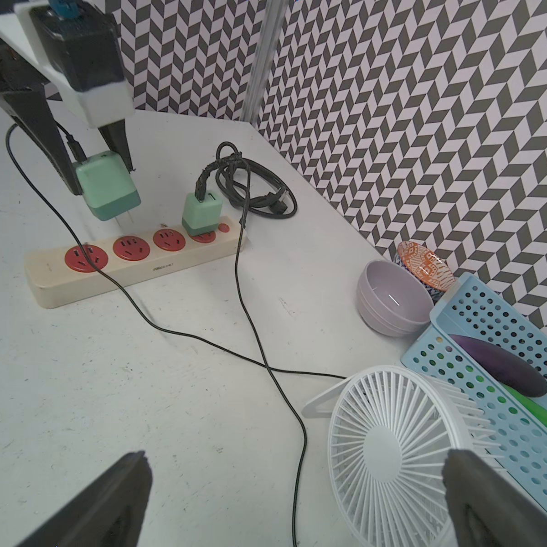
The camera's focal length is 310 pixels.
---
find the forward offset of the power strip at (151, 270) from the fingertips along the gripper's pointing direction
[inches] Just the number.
10.4
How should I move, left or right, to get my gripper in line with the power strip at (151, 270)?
left
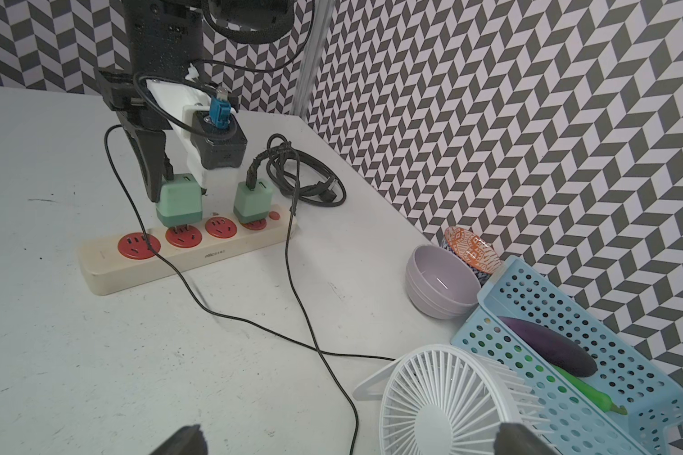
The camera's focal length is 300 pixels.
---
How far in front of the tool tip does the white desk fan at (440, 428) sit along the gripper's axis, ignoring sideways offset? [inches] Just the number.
3.4
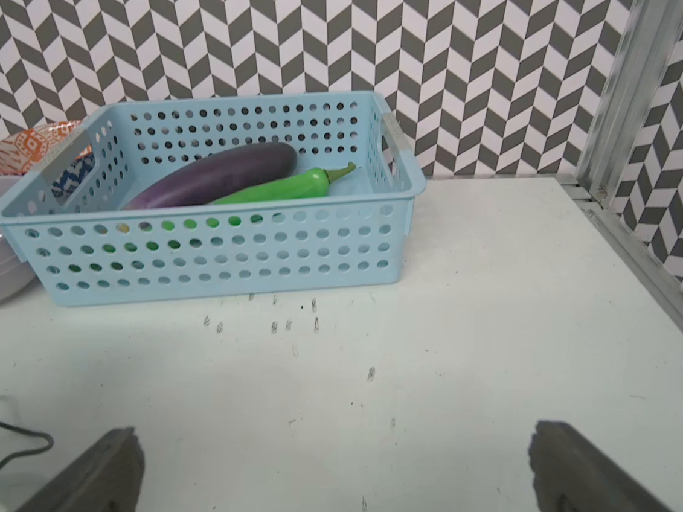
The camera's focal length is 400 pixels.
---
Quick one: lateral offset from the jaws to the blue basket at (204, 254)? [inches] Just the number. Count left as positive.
2.9
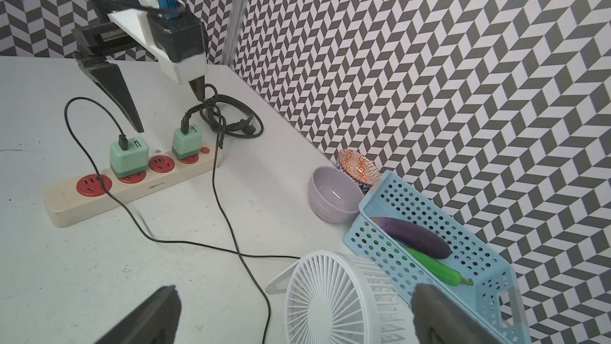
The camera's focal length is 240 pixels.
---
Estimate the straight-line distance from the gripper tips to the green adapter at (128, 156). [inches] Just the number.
13.0
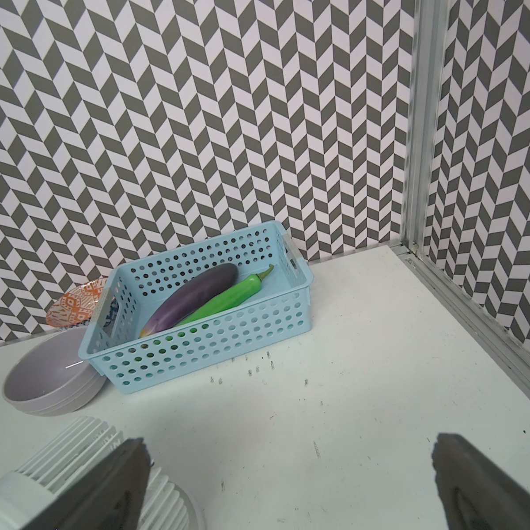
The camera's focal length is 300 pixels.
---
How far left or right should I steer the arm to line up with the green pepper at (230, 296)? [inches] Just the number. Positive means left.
2.4
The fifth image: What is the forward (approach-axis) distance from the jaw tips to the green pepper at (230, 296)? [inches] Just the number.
13.6
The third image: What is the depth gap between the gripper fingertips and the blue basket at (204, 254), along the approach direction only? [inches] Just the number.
7.1
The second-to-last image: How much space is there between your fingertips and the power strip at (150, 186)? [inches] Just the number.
13.4
